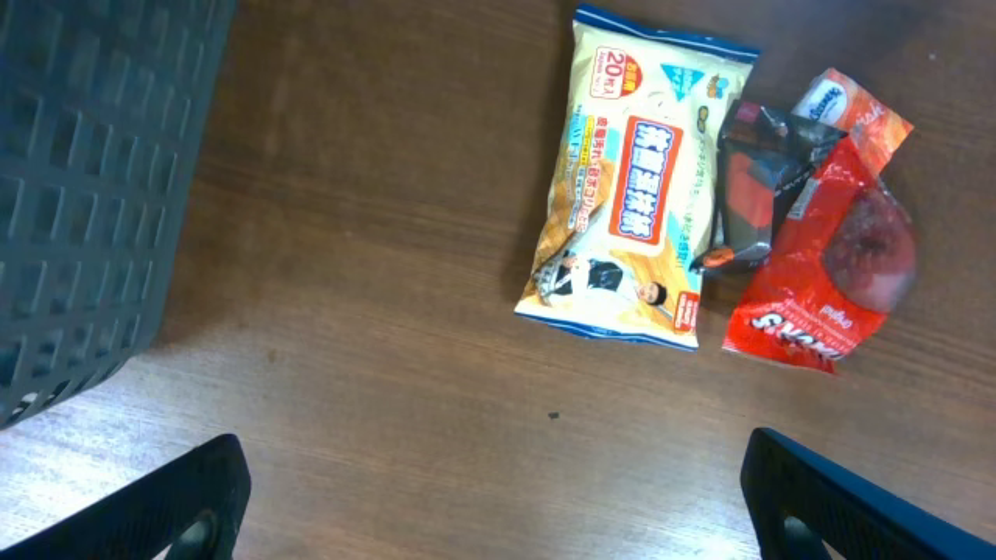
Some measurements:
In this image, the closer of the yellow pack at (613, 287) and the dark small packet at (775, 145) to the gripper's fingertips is the yellow pack.
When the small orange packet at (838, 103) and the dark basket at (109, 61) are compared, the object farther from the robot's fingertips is the small orange packet.
